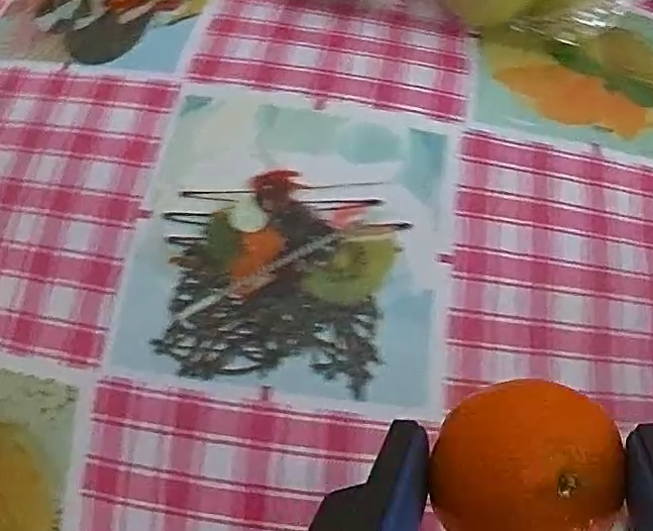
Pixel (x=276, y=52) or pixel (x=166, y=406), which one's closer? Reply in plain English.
pixel (x=166, y=406)
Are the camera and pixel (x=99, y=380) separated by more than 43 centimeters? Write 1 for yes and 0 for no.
0
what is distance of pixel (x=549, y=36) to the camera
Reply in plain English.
Looks like 26.7 centimeters.
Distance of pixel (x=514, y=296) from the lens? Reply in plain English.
About 22.7 centimeters from the camera.
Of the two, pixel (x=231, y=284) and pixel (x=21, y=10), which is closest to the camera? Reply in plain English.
Should be pixel (x=231, y=284).
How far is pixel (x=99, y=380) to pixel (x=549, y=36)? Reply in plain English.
Looks like 24.4 centimeters.
